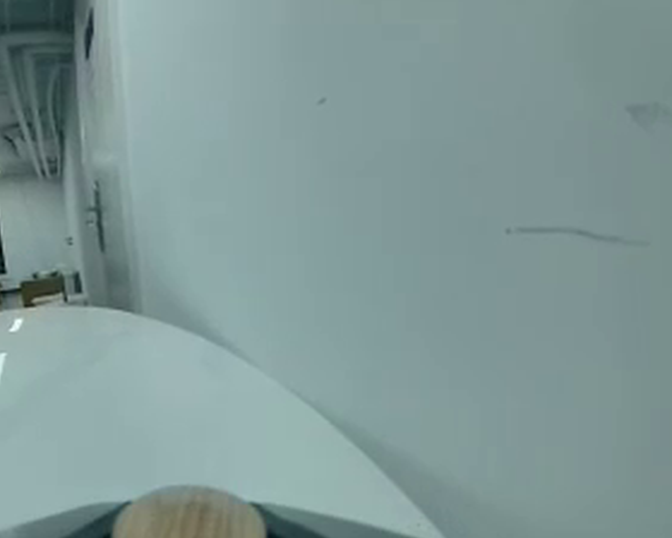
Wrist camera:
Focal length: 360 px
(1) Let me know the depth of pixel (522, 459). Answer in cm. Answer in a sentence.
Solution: Pixel (522, 459) lies at roughly 14.4 cm from the camera.
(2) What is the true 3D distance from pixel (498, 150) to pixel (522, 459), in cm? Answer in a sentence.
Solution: The 3D distance between pixel (498, 150) and pixel (522, 459) comes to 12.1 cm.
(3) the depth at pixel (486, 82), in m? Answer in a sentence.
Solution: The estimated depth of pixel (486, 82) from the camera is 0.144 m.
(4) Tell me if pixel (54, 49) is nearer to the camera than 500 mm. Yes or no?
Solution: no
